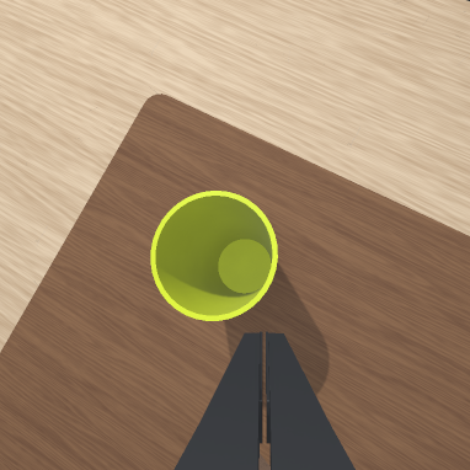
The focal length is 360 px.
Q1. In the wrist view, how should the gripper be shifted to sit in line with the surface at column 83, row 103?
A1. Left: 18.0 centimeters, up: 8.7 centimeters.

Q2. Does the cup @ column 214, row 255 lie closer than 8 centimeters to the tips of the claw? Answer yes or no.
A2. No.

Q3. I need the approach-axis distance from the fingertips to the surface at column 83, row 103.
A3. 27.8 centimeters.

